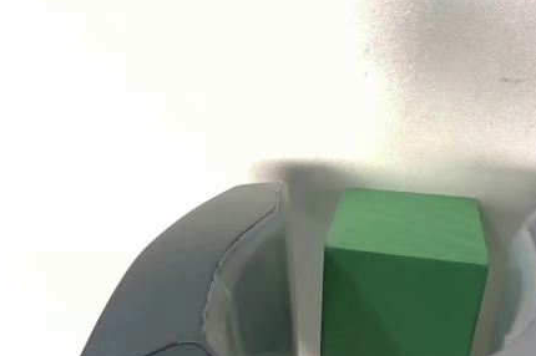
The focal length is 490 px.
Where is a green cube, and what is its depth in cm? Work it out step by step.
Pixel: (404, 285)
Edges: (323, 277), (484, 293)
Size in pixels = √((484 − 323)² + (293 − 277)²) = 162 px
True size ≈ 3.9 cm
Distance from the camera = focal length × true size / size in pixels = 490 × 3.9 / 162 = 11.8 cm
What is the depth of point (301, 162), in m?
0.155
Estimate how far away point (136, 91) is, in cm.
15.8
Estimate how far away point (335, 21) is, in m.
0.134
